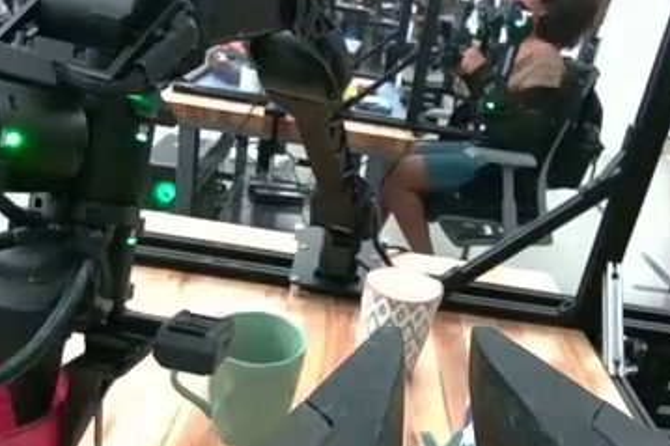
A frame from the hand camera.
Query: Avoiding the teal mug: gripper up or down in frame?
(A) down (B) up
Result: (B) up
Query: Would the fingers be to the left of the teal mug in this picture?
(A) Yes (B) No
Result: (B) No
